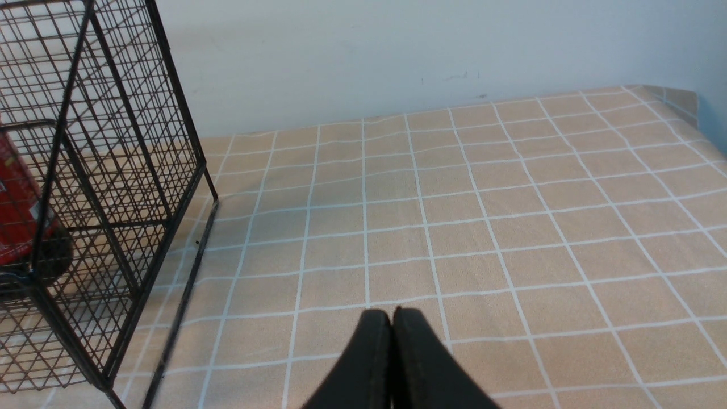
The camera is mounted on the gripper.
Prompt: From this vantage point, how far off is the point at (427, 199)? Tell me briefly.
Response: It's roughly 45.2 centimeters from the lens.

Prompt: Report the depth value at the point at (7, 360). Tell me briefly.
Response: 35.4 centimeters or so.

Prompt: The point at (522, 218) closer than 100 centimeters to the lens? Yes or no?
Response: Yes

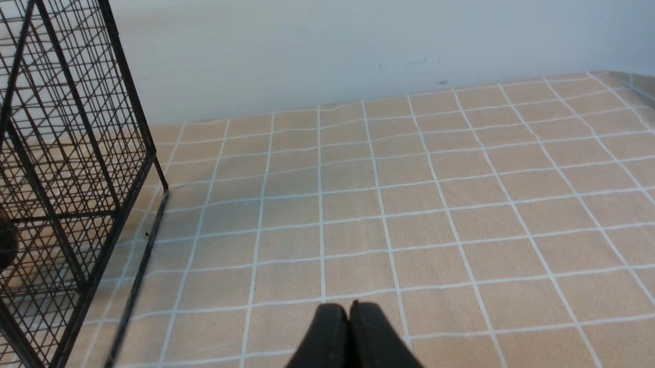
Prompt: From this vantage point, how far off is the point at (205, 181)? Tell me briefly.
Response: It's roughly 50.1 centimeters from the lens.

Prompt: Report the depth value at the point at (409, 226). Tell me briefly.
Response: 40.6 centimeters or so.

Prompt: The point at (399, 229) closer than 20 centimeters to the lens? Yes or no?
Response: No

